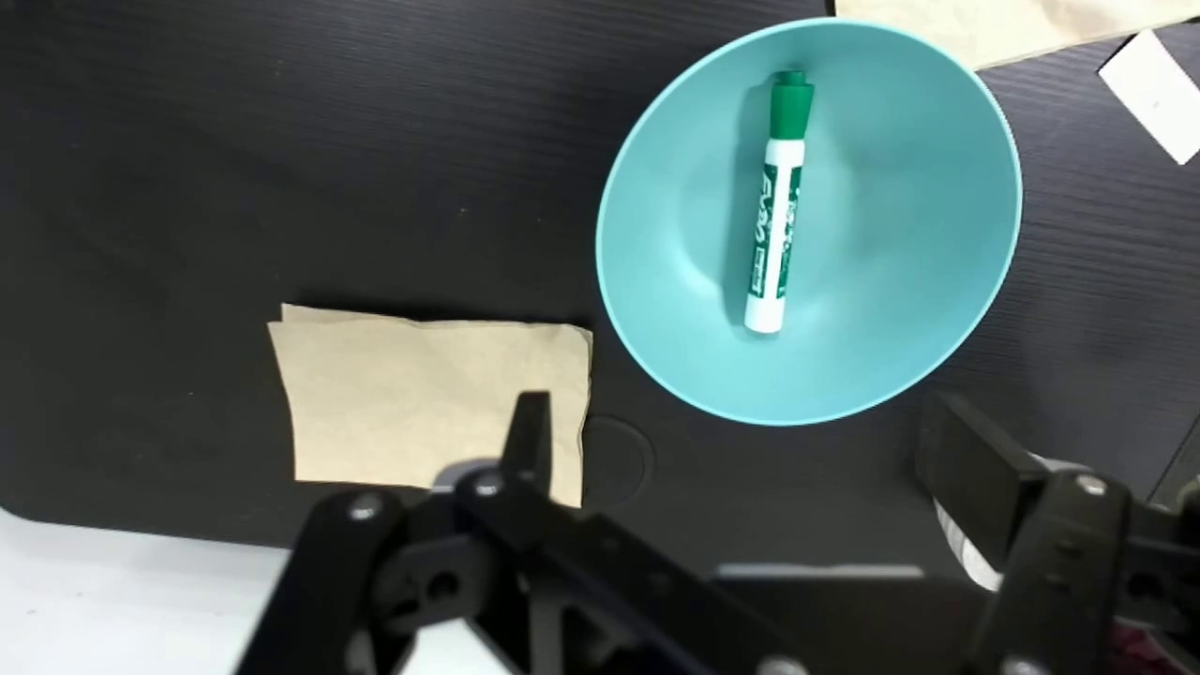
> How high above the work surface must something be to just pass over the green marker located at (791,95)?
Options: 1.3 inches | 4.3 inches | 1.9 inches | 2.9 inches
1.3 inches
